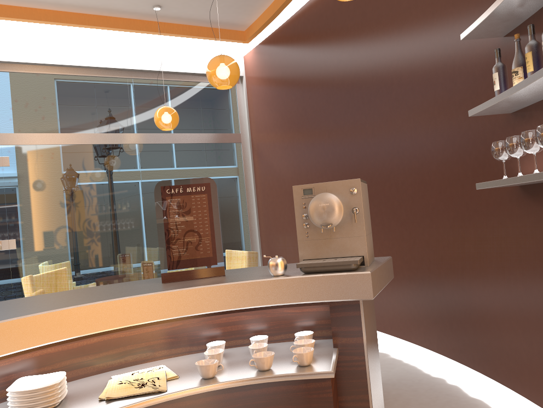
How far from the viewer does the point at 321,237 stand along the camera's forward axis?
6.26 ft

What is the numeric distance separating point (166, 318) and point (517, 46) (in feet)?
7.06

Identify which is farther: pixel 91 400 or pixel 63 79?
pixel 63 79

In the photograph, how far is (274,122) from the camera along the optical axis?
21.8 feet

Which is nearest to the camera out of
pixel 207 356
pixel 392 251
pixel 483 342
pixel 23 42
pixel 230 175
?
pixel 207 356

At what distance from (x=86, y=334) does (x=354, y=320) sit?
0.93 meters

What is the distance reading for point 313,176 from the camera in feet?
19.2

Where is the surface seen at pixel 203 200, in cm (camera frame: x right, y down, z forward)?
(-28, -1, 202)

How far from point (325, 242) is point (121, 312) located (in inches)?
31.4

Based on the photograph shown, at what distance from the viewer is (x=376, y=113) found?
458cm

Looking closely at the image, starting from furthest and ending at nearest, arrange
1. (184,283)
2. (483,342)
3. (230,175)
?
(230,175), (483,342), (184,283)

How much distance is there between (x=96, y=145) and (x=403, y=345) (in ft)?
14.7

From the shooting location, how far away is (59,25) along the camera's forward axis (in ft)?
19.1

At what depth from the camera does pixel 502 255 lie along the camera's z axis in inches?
120

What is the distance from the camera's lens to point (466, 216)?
3417 mm

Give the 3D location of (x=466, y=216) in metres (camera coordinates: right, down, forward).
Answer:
(1.37, 0.09, 3.42)

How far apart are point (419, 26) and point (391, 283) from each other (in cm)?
227

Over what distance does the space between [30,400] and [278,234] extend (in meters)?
5.42

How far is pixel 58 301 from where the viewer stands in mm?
1677

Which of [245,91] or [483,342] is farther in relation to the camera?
[245,91]

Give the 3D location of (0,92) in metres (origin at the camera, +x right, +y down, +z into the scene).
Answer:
(-3.28, -1.34, 5.88)

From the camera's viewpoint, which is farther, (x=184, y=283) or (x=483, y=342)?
(x=483, y=342)

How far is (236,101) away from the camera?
289 inches
